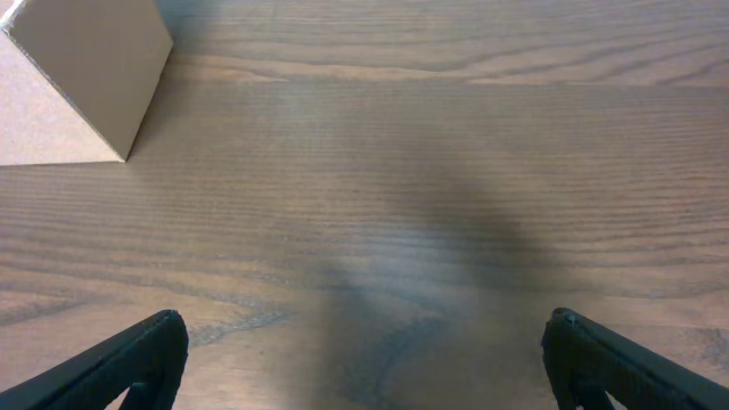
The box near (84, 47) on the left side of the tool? Yes
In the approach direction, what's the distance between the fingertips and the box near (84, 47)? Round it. 6 inches or so.
